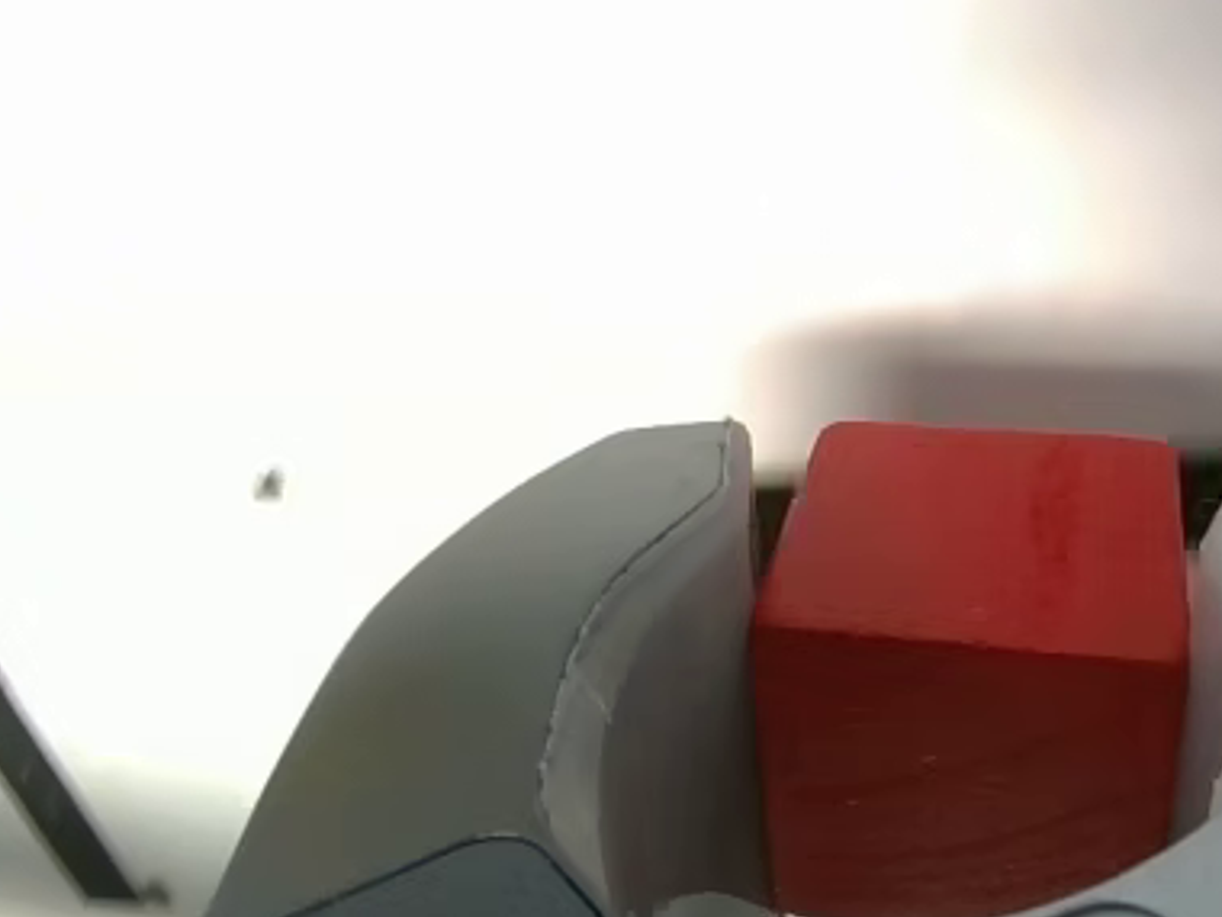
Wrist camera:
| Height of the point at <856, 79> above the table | 0.0 in. |
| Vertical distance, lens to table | 6.6 in. |
